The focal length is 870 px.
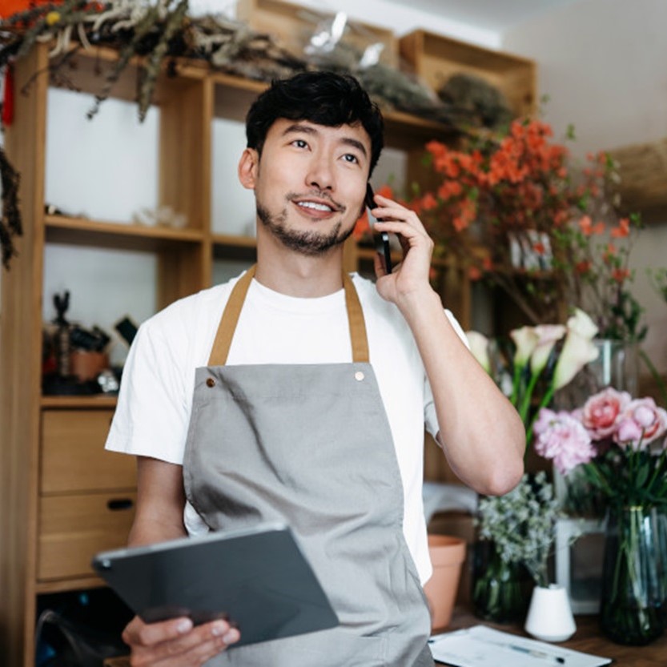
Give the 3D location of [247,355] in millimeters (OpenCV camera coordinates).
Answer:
(-147, 37, 1490)

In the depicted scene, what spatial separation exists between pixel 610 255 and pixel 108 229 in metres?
1.46

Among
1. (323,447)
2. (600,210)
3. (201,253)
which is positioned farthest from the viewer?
(600,210)

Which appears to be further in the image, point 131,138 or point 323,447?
point 131,138

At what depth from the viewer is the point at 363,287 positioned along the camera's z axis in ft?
5.37

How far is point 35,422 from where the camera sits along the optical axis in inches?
95.3

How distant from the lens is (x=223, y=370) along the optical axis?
145 centimetres

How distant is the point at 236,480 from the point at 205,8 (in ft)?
7.31

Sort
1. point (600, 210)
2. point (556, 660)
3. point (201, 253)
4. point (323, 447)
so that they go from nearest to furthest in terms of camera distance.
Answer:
point (323, 447)
point (556, 660)
point (201, 253)
point (600, 210)

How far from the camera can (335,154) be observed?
1570mm

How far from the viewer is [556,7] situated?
3.78 m

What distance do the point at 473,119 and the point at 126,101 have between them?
1.34 m

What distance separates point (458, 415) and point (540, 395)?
2.89 ft

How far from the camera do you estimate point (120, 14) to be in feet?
8.39

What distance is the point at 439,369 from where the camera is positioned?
4.61 ft

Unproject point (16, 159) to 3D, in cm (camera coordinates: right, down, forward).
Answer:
(-96, -53, 265)

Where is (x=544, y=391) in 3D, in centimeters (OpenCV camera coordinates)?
(51, 14, 210)

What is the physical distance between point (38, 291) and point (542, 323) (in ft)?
5.47

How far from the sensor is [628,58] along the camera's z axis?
3.46 m

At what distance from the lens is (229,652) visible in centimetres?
132

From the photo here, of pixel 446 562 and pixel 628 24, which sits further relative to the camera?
pixel 628 24

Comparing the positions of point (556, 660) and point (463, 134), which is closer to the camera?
point (556, 660)

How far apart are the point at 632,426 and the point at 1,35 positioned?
2.04 metres
